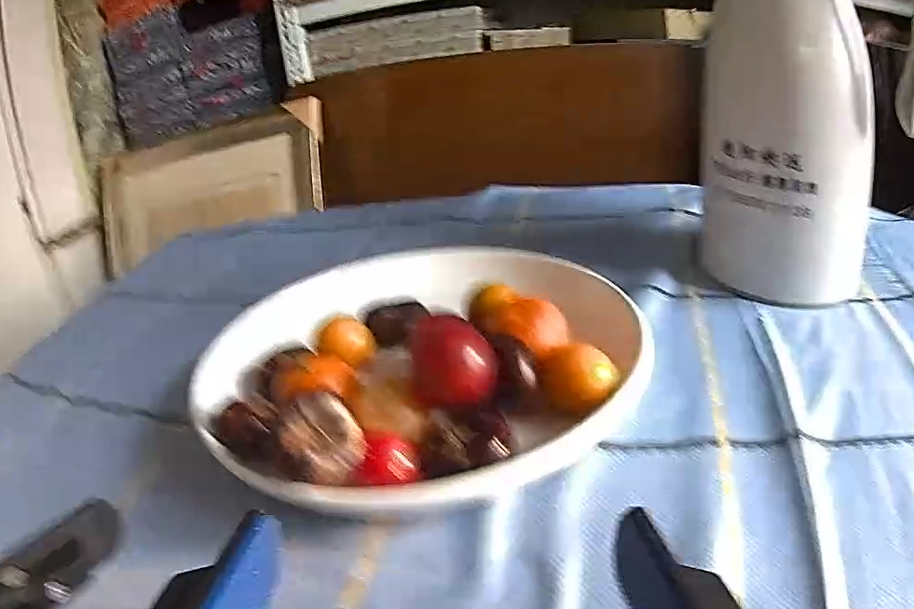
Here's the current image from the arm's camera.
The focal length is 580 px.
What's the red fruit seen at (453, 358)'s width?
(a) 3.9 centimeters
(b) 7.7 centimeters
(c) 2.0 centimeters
(a)
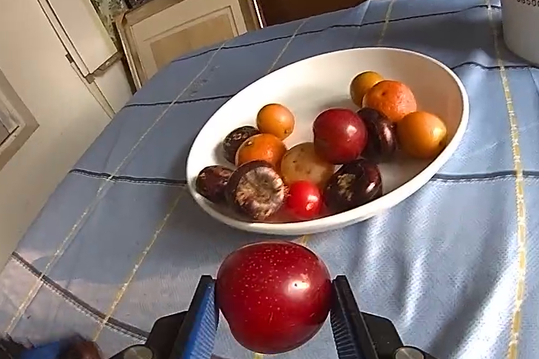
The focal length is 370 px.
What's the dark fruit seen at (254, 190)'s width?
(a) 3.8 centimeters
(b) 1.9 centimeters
(a)
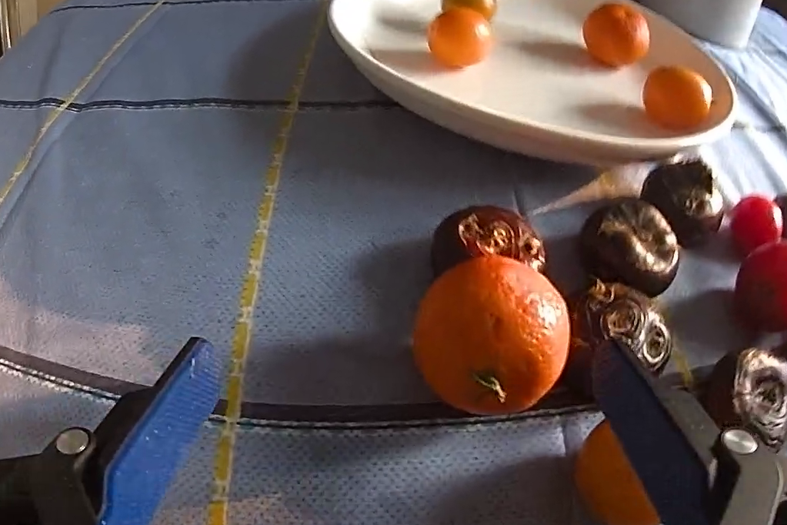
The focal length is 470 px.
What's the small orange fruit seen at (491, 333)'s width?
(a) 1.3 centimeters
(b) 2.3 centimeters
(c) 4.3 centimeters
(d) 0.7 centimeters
(c)
